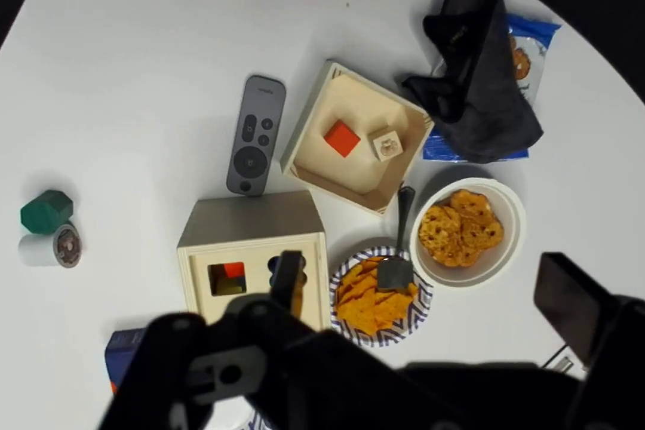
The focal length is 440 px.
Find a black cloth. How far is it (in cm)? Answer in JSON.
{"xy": [487, 114], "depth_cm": 50.4}
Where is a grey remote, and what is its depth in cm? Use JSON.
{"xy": [255, 134], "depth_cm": 51.6}
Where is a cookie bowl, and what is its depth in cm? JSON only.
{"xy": [515, 239], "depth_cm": 56.7}
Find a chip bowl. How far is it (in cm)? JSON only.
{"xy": [421, 307], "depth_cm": 60.3}
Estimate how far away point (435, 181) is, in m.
0.575
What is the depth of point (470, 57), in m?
0.476
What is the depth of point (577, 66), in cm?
55.4
